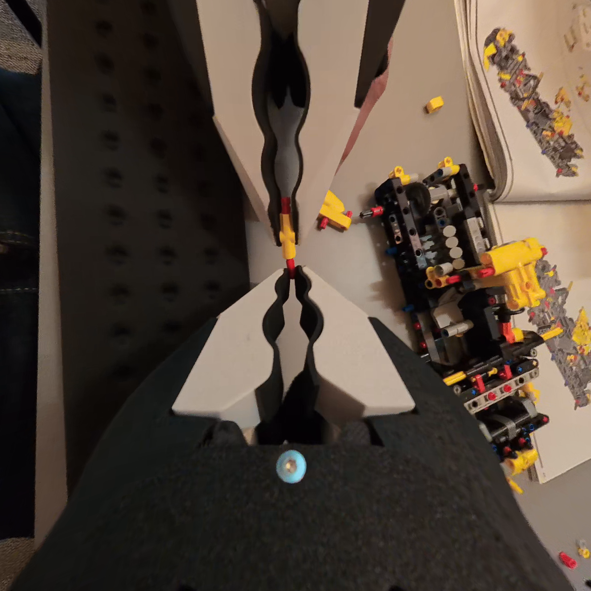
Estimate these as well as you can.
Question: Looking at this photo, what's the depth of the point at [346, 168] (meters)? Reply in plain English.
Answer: The distance from the camera to the point at [346, 168] is 0.202 meters.

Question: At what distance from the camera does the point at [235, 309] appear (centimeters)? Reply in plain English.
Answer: The distance from the camera to the point at [235, 309] is 10.0 centimeters.

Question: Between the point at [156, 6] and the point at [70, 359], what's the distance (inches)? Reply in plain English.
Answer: A string stretched from the point at [156, 6] to the point at [70, 359] would measure 8.3 inches.

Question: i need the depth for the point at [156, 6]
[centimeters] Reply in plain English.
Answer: The distance between the lens and the point at [156, 6] is 15.0 centimeters.

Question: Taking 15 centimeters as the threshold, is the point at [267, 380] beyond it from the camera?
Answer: no

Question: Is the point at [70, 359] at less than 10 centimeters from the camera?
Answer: no

